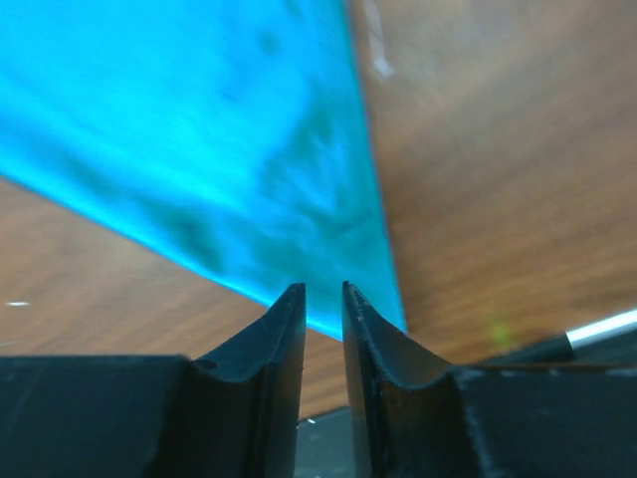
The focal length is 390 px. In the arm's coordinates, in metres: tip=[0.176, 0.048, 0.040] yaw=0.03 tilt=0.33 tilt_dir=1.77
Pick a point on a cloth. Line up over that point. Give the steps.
Cloth: pixel (197, 124)
Spot straight below the gripper: (327, 251)
Gap right in the image ≈ -0.047 m
Gap up in the image ≈ 0.056 m
Image right, in the arm's axes = (cos(yaw), sin(yaw)) = (cos(0.03), sin(0.03)) = (1.000, 0.030)
Image up, in the arm's axes = (-sin(yaw), cos(yaw)) = (-0.030, 1.000)
Move = gap right × image right + gap up × image up = -0.047 × (1.000, 0.030) + 0.056 × (-0.030, 1.000) = (-0.049, 0.055) m
New position = tip + move = (0.176, 0.048) + (-0.049, 0.055) = (0.127, 0.103) m
Length of the move = √((-0.049)² + 0.055²) = 0.074 m
Already lined up (within 0.02 m)? 0.074 ≥ 0.02, so no
